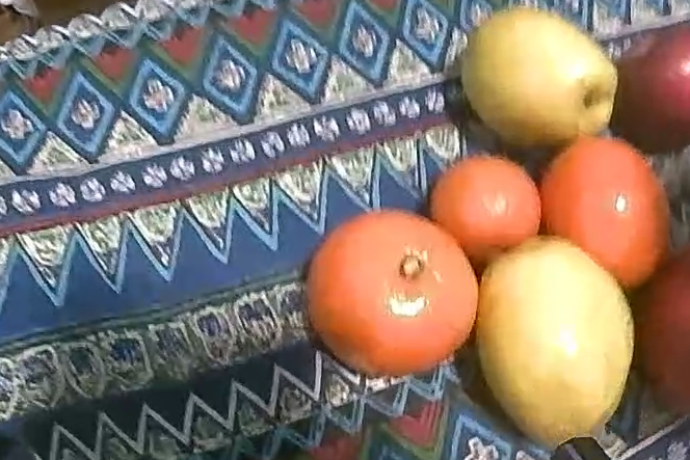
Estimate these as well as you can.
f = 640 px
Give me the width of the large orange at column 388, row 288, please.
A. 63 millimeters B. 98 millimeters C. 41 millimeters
A
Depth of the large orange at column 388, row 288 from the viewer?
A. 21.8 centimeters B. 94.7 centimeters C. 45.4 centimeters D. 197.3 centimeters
A
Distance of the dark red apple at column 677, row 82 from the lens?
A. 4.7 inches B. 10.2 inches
B
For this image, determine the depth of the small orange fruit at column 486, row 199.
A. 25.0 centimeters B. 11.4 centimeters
A
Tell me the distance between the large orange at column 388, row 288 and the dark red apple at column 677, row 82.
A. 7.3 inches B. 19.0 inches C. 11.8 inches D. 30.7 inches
A
